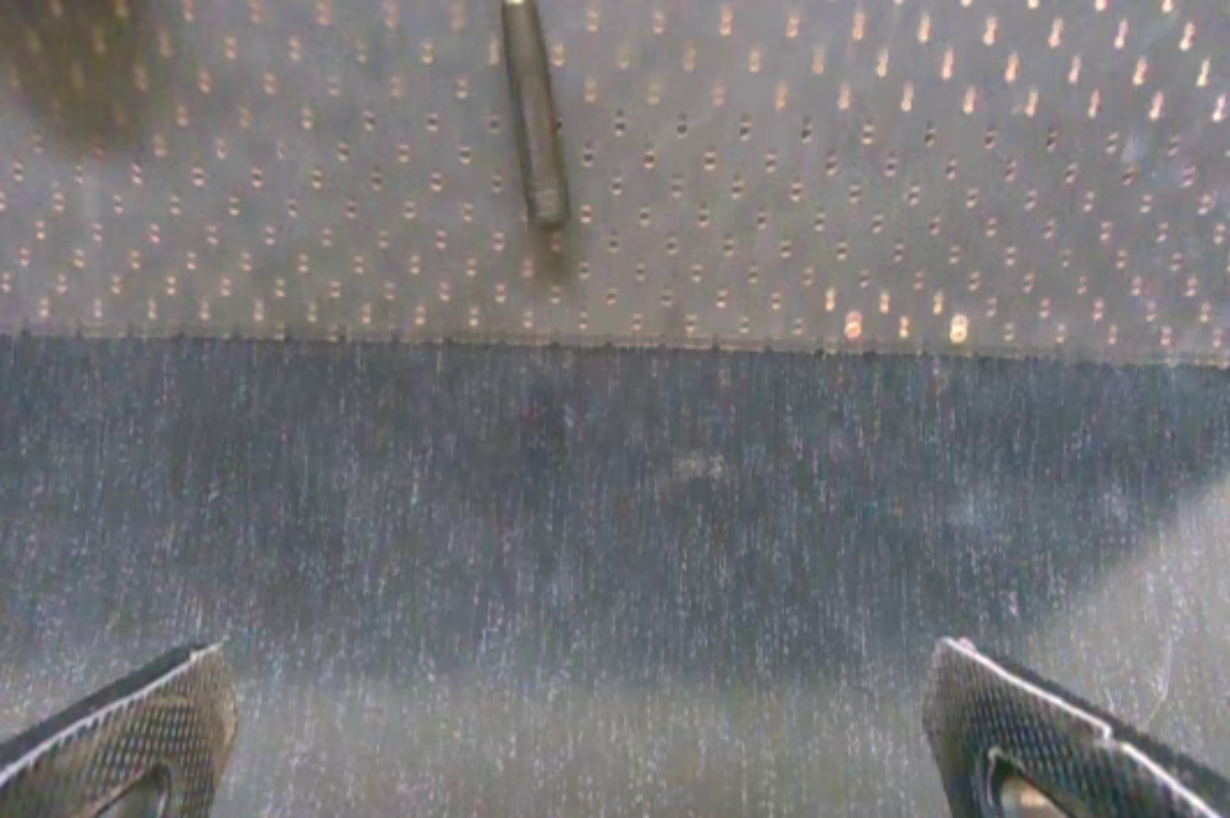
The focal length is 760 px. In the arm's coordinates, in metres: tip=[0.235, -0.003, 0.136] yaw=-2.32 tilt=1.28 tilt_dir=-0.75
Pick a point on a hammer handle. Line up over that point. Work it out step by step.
Hammer handle: at (532, 116)
Where the gripper would land: below the image
Error right in the image ≈ -0.025 m
Error up in the image ≈ 0.263 m
Image right, in the arm's axes = (cos(yaw), sin(yaw)) = (cos(-2.32), sin(-2.32)) = (-0.681, -0.732)
Image up, in the arm's axes = (-sin(yaw), cos(yaw)) = (0.732, -0.681)
Move = error right × image right + error up × image up = -0.025 × (-0.681, -0.732) + 0.263 × (0.732, -0.681) = (0.210, -0.161) m
New position = tip + move = (0.235, -0.003) + (0.210, -0.161) = (0.445, -0.164) m
Distance to move = √(0.210² + (-0.161)²) = 0.265 m
Lined up before the move (within 0.02 m)? 0.265 ≥ 0.02, so no
